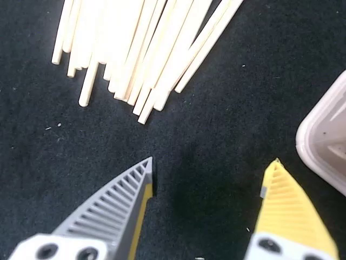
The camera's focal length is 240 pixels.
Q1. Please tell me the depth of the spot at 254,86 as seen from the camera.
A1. Approx. 17.2 centimetres

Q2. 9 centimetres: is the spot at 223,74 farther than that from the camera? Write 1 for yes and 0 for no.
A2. 1

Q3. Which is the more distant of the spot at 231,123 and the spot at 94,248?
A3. The spot at 231,123

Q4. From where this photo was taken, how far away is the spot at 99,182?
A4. Approx. 18.5 centimetres

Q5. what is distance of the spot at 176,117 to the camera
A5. Approx. 17.9 centimetres

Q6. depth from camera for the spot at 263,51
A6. Approx. 17.5 centimetres

